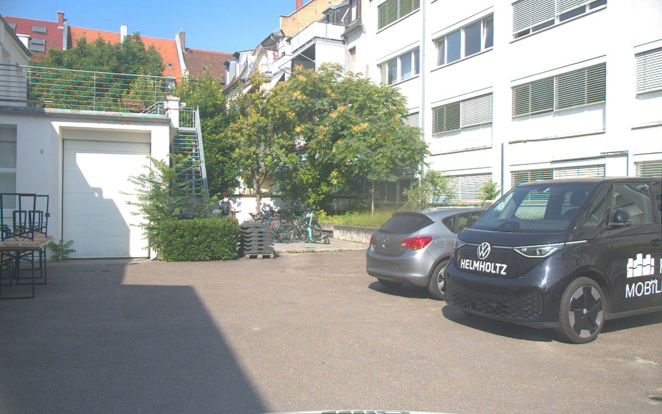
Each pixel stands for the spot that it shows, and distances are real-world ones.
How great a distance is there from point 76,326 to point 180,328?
4.14ft

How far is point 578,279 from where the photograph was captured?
21.0ft

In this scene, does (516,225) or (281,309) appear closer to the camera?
(516,225)

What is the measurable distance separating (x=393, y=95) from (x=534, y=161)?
7.37 m

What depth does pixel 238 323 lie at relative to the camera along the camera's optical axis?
23.2 ft

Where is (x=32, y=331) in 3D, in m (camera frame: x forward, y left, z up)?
(6.43, 3.51, -1.41)

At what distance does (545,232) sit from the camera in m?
6.58

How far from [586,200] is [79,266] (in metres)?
11.3

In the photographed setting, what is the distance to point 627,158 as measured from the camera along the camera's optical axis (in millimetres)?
16889

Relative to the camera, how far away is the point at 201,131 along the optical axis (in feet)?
77.6

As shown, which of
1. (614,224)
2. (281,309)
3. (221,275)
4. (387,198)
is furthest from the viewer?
(387,198)

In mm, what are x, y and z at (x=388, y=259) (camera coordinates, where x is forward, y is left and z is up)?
(9407, -878, -908)

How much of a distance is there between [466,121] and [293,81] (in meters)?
7.72

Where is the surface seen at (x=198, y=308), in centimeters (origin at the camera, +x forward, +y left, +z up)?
(806, 200, -144)

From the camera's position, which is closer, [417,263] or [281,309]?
[281,309]

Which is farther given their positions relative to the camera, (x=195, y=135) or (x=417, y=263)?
(x=195, y=135)

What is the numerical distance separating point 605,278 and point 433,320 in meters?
2.17

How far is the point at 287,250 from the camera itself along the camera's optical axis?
58.3 ft

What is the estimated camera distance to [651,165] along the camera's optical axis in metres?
16.3

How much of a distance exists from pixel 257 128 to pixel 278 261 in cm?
996

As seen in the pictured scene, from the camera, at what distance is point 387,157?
2238 cm

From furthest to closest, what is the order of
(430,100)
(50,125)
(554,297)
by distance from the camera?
(430,100) > (50,125) > (554,297)

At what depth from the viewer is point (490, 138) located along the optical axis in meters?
22.8
